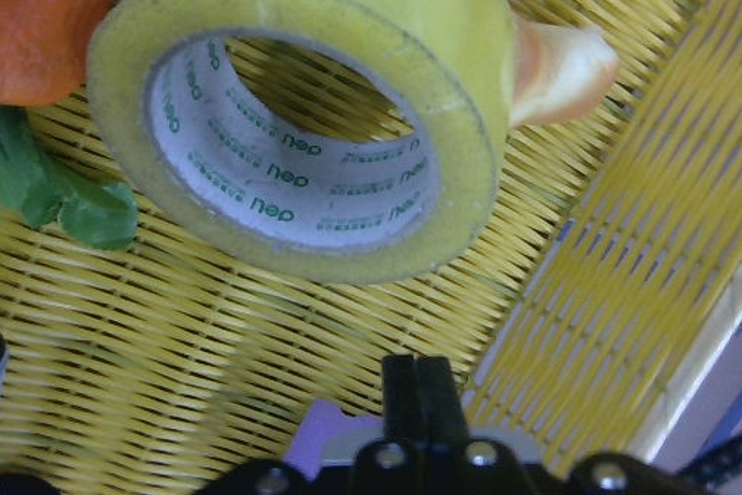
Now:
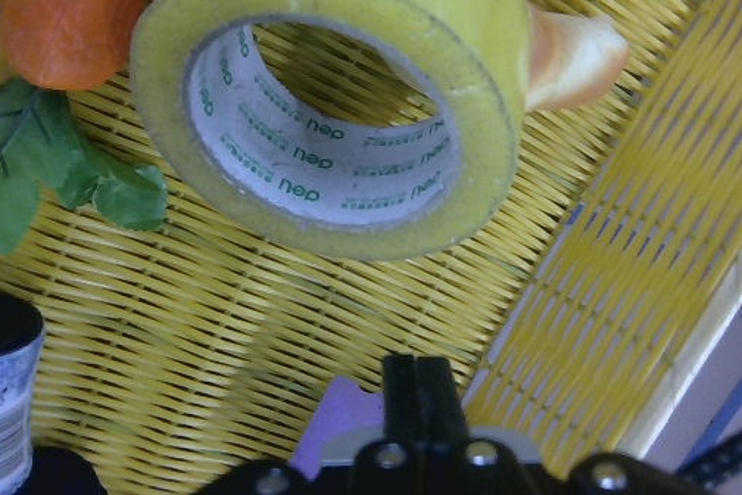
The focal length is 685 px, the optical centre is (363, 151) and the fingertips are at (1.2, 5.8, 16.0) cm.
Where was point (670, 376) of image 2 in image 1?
[663, 401]
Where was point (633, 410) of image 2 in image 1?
[624, 436]
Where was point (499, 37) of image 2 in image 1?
[479, 53]
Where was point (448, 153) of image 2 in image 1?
[426, 175]
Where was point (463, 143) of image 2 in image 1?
[441, 164]
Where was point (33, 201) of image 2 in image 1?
out of view
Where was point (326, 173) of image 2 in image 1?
[301, 191]
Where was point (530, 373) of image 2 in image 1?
[518, 395]
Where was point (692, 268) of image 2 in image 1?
[686, 288]
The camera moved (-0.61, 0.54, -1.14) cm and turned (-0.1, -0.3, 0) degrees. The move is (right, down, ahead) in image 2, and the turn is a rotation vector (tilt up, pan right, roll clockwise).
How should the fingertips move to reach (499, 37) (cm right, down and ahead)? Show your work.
In image 1: (479, 53)
Lens distortion: small
Corrected for the turn = (479, 53) rotated by (0.1, 0.3, 0) degrees = (483, 52)
Disparity in x = 483 − 499 = -16 px
Pixels from centre = 483 − 363 = 120 px
Depth = (focal length × move right − pixels from centre × move ahead) / disparity = (685 × (-0.61) − 120 × (-1.14)) / (-16) = (-417.85 − (-136.8)) / (-16) = -281.05 / (-16) = 17.6 cm
Right of the camera = (x − centre x) × depth / focal length = (499 − 363) × 17.6 / 685 = 3.5 cm
Down from the camera = (y − centre y) × depth / focal length = (37 − 151) × 17.6 / 685 = -2.9 cm
From the fingertips = (right, down, depth) − fingertips = (3.5, -2.9, 17.6) − (1.2, 5.8, 16.0) = (2.3, -8.7, 1.6) cm
Between the fingers? no
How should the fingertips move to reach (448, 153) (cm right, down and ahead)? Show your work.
In image 1: (426, 175)
Lens distortion: small
Corrected for the turn = (426, 175) rotated by (0.1, 0.3, 0) degrees = (430, 174)
Disparity in y = 174 − 153 = 21 px
Pixels from centre = 174 − 151 = 23 px
Depth = (focal length × move down − pixels from centre × move ahead) / disparity = (685 × 0.54 − 23 × (-1.14)) / 21 = (369.9 − (-26.22)) / 21 = 396.12 / 21 = 18.9 cm
Right of the camera = (x − centre x) × depth / focal length = (448 − 363) × 18.9 / 685 = 2.3 cm
Down from the camera = (y − centre y) × depth / focal length = (153 − 151) × 18.9 / 685 = 0.1 cm
From the fingertips = (right, down, depth) − fingertips = (2.3, 0.1, 18.9) − (1.2, 5.8, 16.0) = (1.1, -5.7, 2.9) cm
Between the fingers? no
